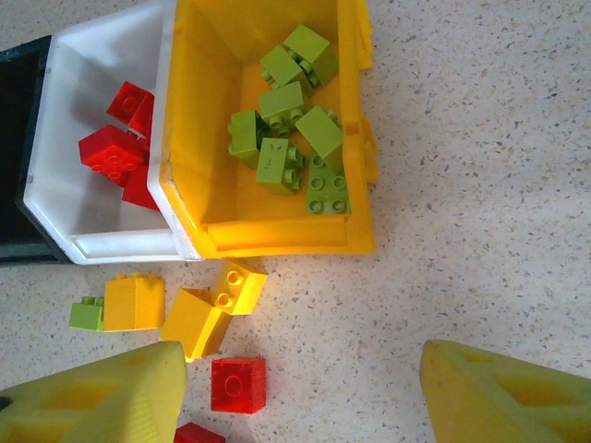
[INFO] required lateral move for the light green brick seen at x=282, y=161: left
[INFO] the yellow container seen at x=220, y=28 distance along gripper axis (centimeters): 23.2
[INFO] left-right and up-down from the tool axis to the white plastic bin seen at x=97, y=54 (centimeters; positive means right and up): [-16.7, 6.8]
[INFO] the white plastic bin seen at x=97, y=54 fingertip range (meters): 0.315
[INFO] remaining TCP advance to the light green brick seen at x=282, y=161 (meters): 0.166
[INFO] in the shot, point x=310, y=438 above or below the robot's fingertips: below
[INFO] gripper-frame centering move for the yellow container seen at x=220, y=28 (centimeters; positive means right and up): [-5.9, 8.5]
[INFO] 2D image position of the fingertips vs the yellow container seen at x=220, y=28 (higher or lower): lower
